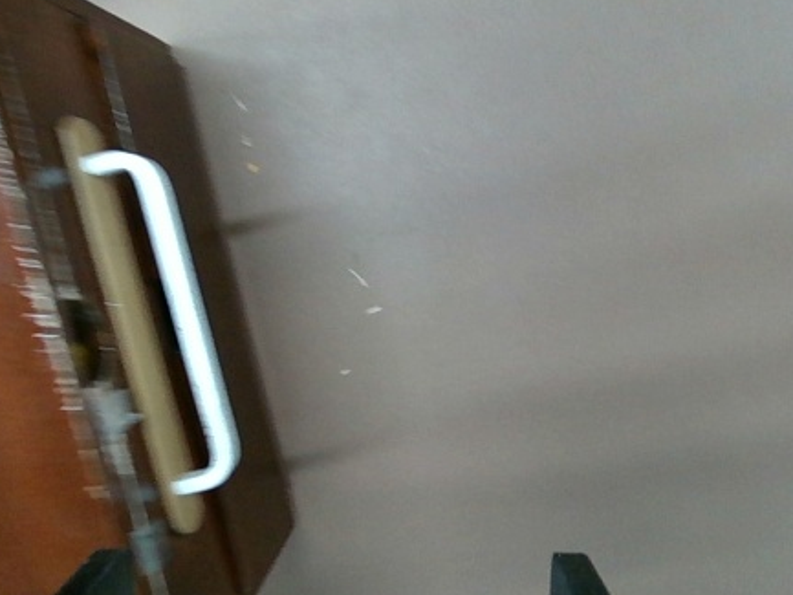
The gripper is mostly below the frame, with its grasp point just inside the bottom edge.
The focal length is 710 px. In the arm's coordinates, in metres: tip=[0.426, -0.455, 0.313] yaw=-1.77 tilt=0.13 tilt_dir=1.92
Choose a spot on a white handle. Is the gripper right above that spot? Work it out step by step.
White handle: pixel (156, 196)
Spot straight below the gripper: (427, 318)
Gap right in the image: about -0.113 m
Gap up in the image: about 0.085 m
Image right, in the arm's axes = (cos(yaw), sin(yaw)) = (cos(-1.77), sin(-1.77)) = (-0.198, -0.980)
Image up, in the arm's axes = (-sin(yaw), cos(yaw)) = (0.980, -0.198)
Move = gap right * image right + gap up * image up = -0.113 * (-0.198, -0.980) + 0.085 * (0.980, -0.198) = (0.106, 0.094) m
Target = tip + move = (0.426, -0.455) + (0.106, 0.094) = (0.532, -0.361) m
Distance to move = sqrt(0.106^2 + 0.094^2) = 0.142 m
Lined up (within 0.02 m)? 0.142 >= 0.02, so no
